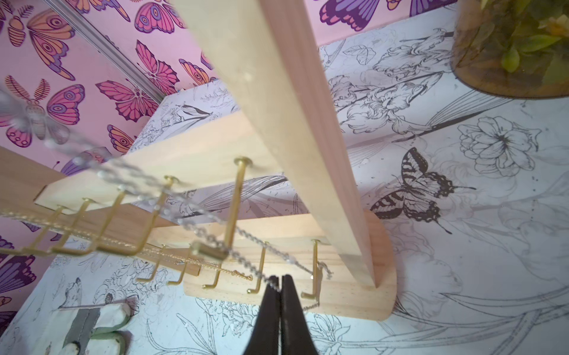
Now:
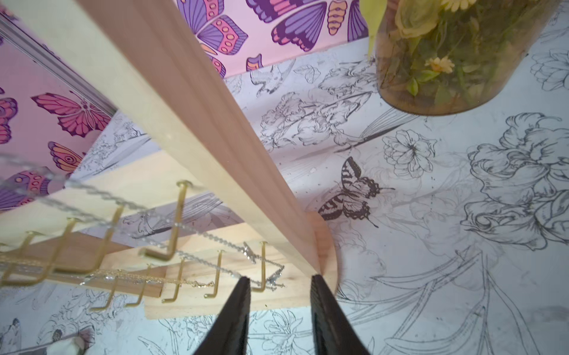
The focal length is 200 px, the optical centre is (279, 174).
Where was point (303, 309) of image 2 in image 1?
[351, 319]
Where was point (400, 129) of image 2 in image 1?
[484, 115]
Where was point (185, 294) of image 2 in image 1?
[224, 280]
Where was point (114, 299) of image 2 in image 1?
[157, 273]
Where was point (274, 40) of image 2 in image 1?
[322, 19]
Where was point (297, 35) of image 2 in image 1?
[349, 12]
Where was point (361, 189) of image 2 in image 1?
[428, 186]
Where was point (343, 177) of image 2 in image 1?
[404, 170]
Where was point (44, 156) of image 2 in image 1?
[103, 137]
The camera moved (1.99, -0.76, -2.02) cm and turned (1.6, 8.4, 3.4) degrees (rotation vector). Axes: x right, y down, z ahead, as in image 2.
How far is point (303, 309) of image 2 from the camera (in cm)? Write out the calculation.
Match in image 1: (351, 319)
Lens distortion: small, but non-square pixels can throw off triangulation
Estimated depth ≈ 20.1 cm
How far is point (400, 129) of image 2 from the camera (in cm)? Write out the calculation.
Match in image 1: (484, 115)
Lens distortion: small
Corrected for the turn = (484, 115) rotated by (-1.6, -8.4, -3.4) degrees = (427, 118)
Parallax in x = 427 - 400 = 27 px
Pixels from centre = 427 - 279 = 148 px
Depth = (focal length · move right - pixels from centre · move ahead) / parallax = (200 · 1.99 - 148 · (-2.02)) / 27 = (398 - (-298.96)) / 27 = 696.96 / 27 = 25.8 cm
